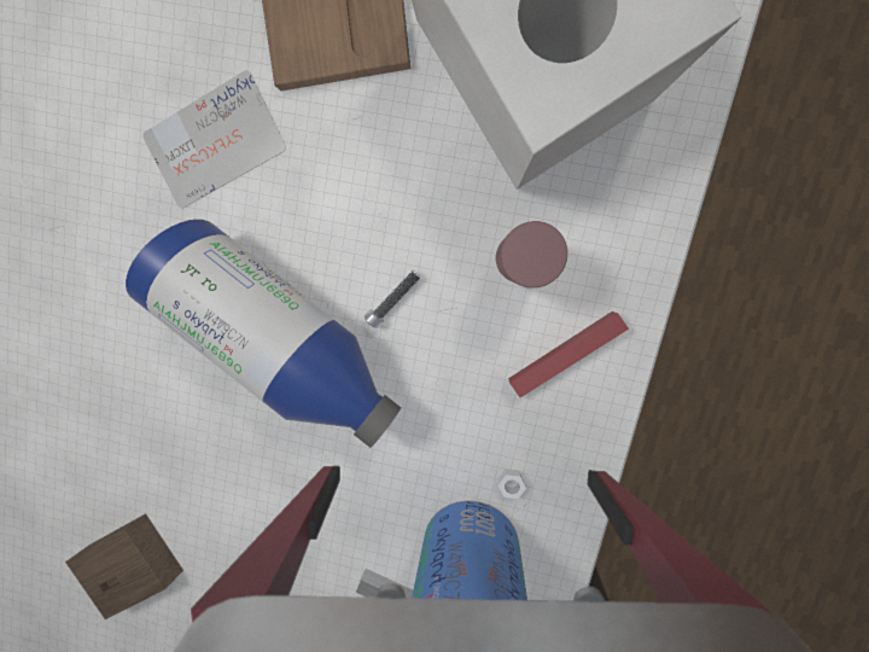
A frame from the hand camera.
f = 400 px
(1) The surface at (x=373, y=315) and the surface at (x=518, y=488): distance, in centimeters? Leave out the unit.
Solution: 15
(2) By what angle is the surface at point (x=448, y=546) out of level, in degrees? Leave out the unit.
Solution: 90
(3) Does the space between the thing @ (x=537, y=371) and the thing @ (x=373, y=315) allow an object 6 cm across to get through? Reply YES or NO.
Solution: YES.
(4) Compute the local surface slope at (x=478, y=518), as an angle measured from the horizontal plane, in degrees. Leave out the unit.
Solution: 90
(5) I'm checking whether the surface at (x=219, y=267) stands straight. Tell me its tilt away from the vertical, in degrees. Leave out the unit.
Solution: 42
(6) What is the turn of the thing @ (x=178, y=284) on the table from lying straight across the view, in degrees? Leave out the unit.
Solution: 38
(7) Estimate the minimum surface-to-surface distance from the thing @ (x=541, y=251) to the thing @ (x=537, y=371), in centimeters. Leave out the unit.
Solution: 4
